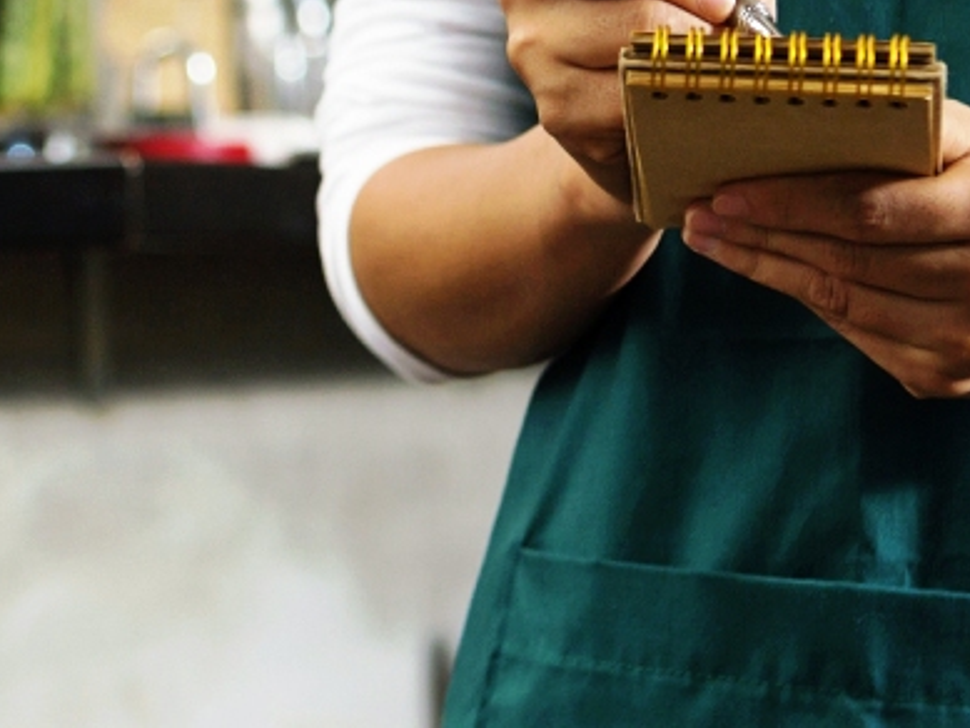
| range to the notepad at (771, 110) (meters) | 0.853 |
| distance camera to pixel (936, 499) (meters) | 1.017 |
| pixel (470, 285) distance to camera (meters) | 1.076 |
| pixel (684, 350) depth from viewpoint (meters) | 1.057 |
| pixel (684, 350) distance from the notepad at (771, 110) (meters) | 0.219 |
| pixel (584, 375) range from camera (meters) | 1.089 |
